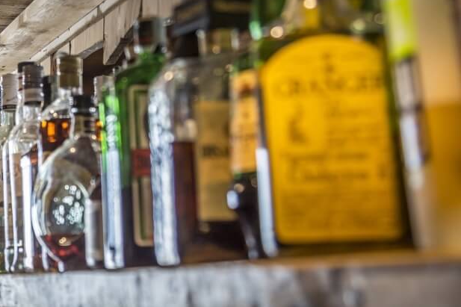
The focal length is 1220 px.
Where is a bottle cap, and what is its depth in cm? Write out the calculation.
Pixel: (149, 34)
Edge pixels: (140, 52), (157, 16)
Size in the image = sqrt((157 - 140)**2 + (52 - 16)**2) = 40 px
Physical size ~ 4.8 cm
Distance = focal length * physical size / size in the image = 1220 * 4.8 / 40 = 146.4 cm
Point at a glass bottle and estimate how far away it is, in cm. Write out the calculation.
Pixel: (133, 154)
Edge pixels: (124, 266), (142, 19)
Size in the image = sqrt((142 - 124)**2 + (266 - 19)**2) = 248 px
Physical size ~ 29.5 cm
Distance = focal length * physical size / size in the image = 1220 * 29.5 / 248 = 145.1 cm
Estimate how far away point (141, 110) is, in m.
1.45
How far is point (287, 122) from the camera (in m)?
1.21
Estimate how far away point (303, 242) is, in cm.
118.5
